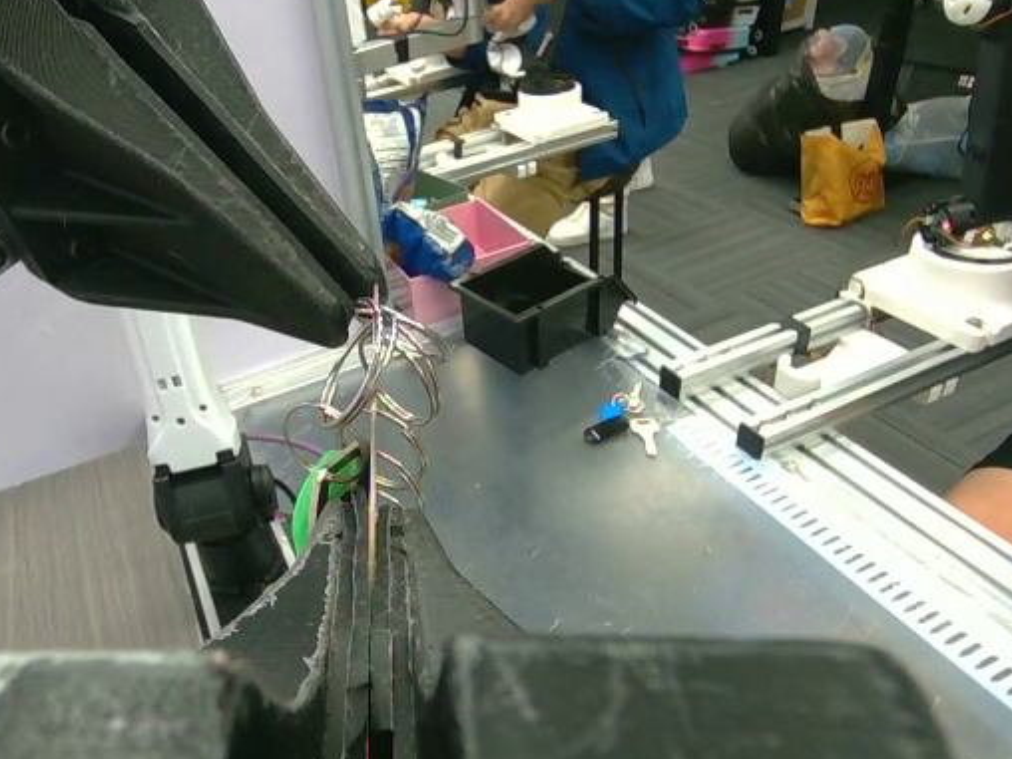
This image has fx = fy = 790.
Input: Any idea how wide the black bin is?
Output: 175 mm.
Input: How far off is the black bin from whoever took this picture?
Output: 845 mm.
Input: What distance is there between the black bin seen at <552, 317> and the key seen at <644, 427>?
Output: 160 mm.
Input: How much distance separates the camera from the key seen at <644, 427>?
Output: 766 mm.
